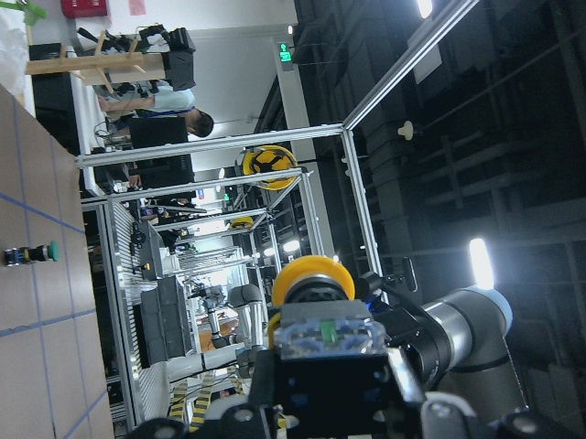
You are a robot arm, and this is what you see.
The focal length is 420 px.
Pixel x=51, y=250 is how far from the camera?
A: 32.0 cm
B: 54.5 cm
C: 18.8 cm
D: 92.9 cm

D

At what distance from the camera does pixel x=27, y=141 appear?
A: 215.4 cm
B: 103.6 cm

B

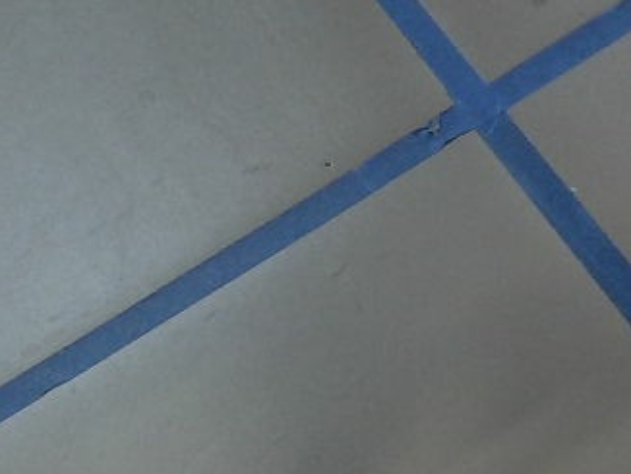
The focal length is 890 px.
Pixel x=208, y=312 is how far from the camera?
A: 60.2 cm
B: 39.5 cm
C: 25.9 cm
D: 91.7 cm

C

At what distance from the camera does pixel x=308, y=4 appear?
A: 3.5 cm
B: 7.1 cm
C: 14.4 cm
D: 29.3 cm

D

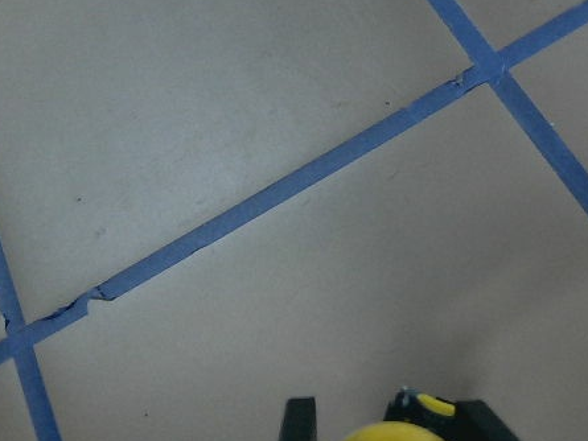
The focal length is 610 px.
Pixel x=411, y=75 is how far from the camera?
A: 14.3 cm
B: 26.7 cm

B

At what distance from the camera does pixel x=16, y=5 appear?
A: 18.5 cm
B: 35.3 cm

B

